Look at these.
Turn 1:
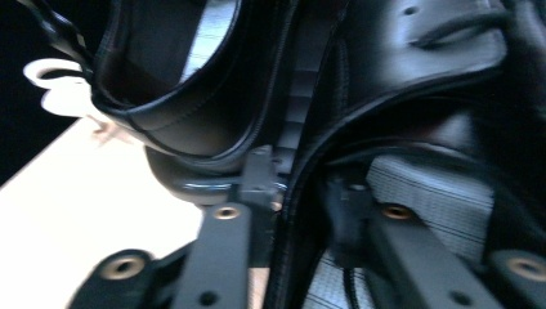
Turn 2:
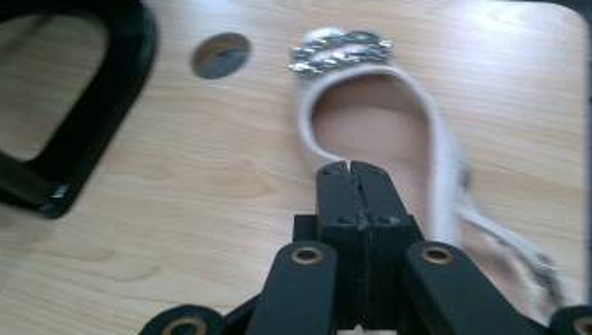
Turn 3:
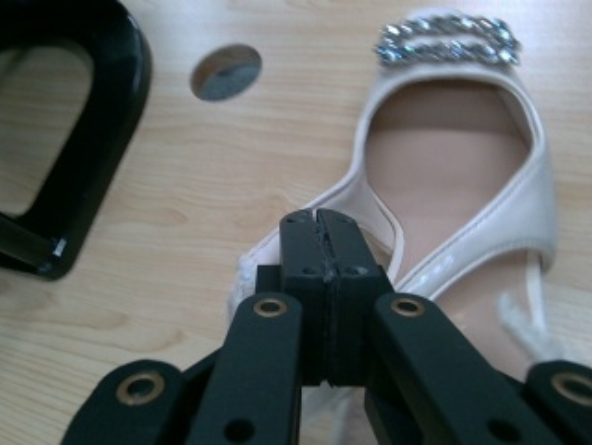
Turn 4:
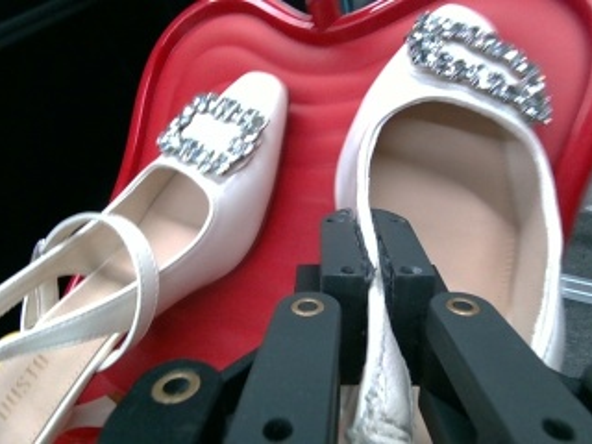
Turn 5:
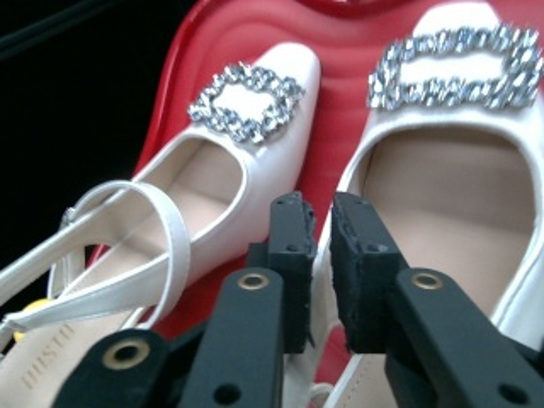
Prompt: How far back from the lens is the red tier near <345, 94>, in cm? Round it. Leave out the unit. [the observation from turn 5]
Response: 20

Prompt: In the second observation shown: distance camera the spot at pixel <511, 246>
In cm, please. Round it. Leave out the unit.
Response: 18

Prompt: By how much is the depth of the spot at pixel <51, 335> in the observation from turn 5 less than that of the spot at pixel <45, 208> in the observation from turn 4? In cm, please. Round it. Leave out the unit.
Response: 94

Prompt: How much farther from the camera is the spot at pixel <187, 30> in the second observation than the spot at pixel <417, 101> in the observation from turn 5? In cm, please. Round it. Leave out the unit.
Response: 18

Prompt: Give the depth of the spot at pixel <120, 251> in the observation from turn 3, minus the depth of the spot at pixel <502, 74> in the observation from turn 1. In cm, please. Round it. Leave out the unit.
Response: 15

